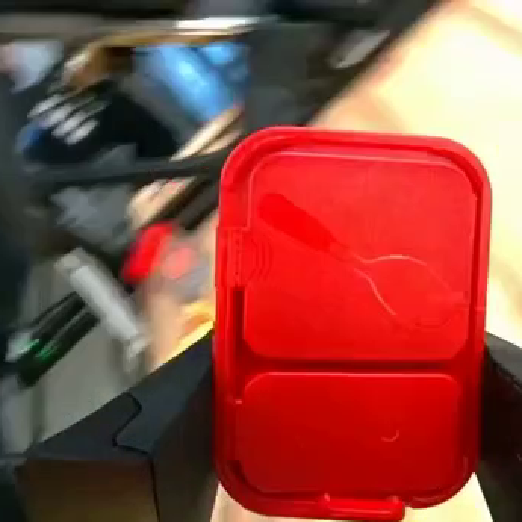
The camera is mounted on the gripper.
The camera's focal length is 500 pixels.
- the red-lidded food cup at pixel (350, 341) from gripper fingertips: 1.0 in
